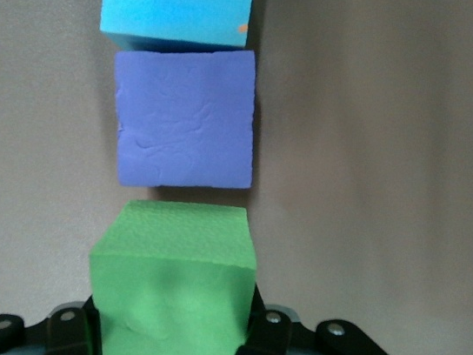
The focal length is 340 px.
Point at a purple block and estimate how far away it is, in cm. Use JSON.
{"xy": [184, 104], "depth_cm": 14.6}
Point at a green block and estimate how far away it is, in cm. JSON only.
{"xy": [173, 264], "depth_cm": 11.6}
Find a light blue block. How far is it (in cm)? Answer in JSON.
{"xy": [165, 3], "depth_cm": 13.9}
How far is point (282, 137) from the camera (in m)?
0.212
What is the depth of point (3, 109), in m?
0.192
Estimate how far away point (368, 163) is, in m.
0.221
